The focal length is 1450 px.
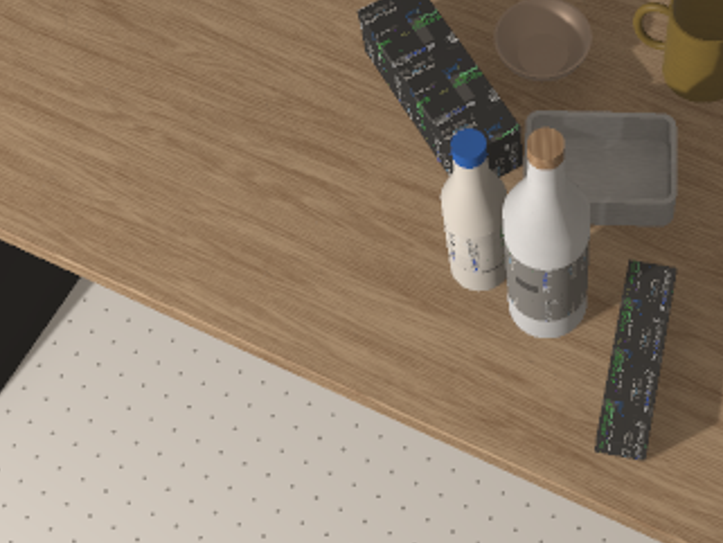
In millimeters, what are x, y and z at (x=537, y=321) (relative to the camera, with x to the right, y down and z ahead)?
(164, 47, 1352)

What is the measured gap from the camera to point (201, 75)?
5.133 feet

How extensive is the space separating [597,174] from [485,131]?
0.439ft

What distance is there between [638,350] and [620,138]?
9.88 inches

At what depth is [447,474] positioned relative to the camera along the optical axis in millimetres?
2301

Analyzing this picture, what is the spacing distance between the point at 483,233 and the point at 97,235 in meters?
0.414

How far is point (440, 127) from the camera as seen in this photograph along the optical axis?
1.413 m

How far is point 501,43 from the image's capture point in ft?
4.957

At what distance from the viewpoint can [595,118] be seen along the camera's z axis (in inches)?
56.51

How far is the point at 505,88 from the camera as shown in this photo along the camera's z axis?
1.514m

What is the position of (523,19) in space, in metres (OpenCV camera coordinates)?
(0.172, -0.269, 1.528)

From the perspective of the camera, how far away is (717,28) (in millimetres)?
1485

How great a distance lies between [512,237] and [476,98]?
24.1 centimetres

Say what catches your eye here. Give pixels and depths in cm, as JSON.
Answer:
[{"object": "bottle", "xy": [474, 215], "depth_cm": 128.3}, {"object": "tray", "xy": [618, 163], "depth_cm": 145.5}, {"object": "mug", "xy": [703, 19], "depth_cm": 147.8}, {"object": "box", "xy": [438, 77], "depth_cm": 143.9}]

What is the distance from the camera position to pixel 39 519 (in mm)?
2354
